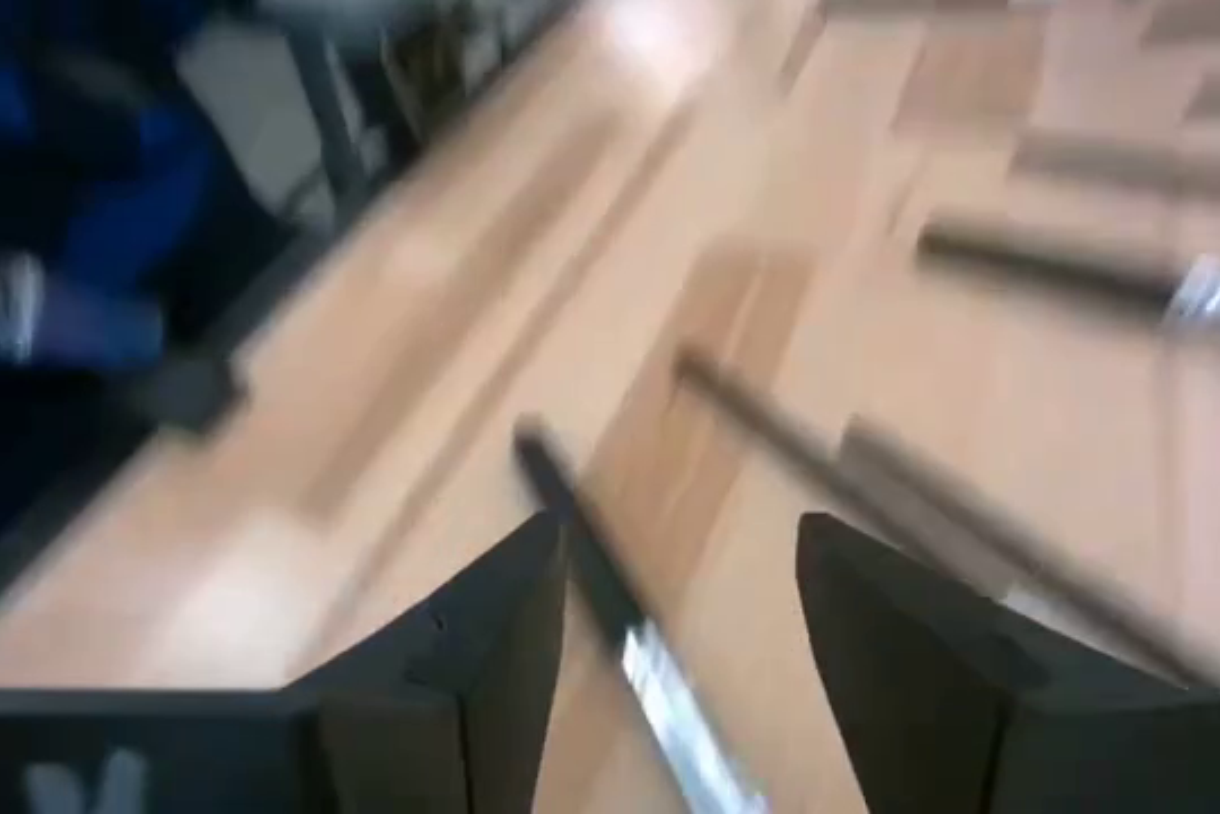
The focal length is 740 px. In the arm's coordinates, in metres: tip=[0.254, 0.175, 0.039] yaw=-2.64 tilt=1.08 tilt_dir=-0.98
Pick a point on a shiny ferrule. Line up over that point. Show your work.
Shiny ferrule: at (674, 713)
Going straight down, the gripper lands at: (708, 679)
Offset right in the picture: about -0.007 m
Offset up in the picture: about -0.006 m
Picture right, in the arm's axes = (cos(yaw), sin(yaw)) = (cos(-2.64), sin(-2.64)) = (-0.877, -0.481)
Picture up, in the arm's axes = (-sin(yaw), cos(yaw)) = (0.481, -0.877)
Move = offset right * picture right + offset up * picture up = -0.007 * (-0.877, -0.481) + (-0.006) * (0.481, -0.877) = (0.003, 0.009) m
Target = tip + move = (0.254, 0.175) + (0.003, 0.009) = (0.257, 0.184) m
Length of the move = sqrt(0.003^2 + 0.009^2) = 0.009 m
Lined up before the move (within 0.02 m)? 0.009 < 0.02, so yes
